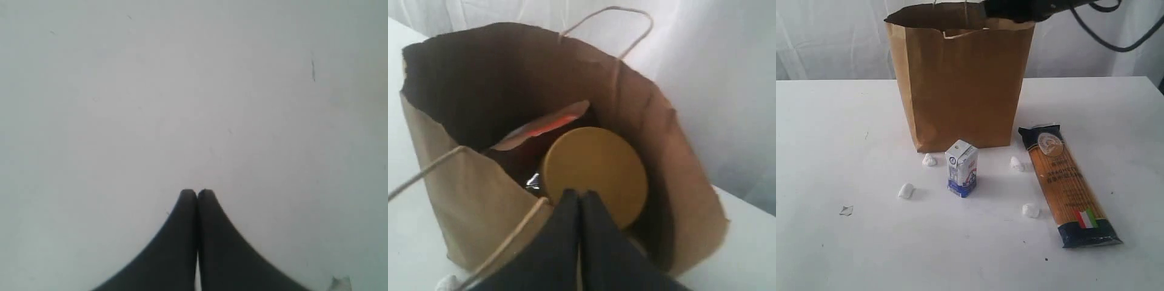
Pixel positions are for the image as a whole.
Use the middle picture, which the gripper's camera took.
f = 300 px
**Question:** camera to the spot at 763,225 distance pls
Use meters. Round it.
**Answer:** ~0.46 meters

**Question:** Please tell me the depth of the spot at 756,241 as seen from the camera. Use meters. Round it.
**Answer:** ~0.44 meters

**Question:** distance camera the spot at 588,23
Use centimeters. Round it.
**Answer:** ~59 centimeters

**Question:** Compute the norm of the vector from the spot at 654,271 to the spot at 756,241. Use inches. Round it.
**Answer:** ~18 inches

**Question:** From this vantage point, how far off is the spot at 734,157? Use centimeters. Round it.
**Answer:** ~56 centimeters

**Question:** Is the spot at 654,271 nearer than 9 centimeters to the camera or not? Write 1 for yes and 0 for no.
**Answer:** 1

